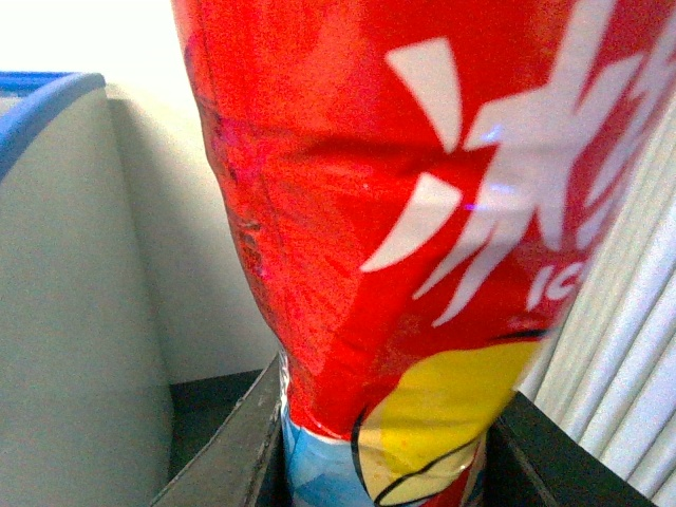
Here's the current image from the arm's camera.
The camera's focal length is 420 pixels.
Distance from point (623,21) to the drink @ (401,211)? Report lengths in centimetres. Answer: 3.3
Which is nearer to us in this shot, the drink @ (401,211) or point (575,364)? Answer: drink @ (401,211)
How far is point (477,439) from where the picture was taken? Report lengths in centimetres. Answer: 6.9
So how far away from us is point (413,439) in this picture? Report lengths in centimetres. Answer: 6.4
